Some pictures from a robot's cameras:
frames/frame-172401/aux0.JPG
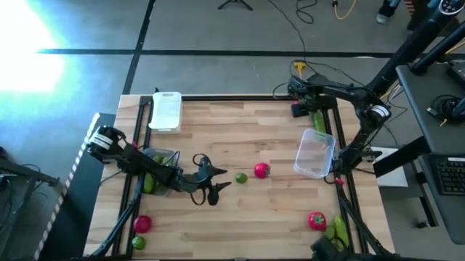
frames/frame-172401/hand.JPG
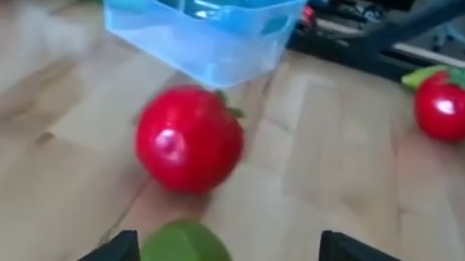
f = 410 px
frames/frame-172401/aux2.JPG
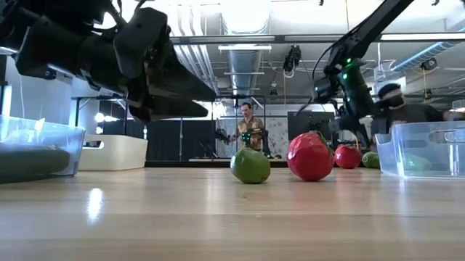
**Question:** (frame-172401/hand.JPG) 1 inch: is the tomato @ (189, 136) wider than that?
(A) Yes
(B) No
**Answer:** A

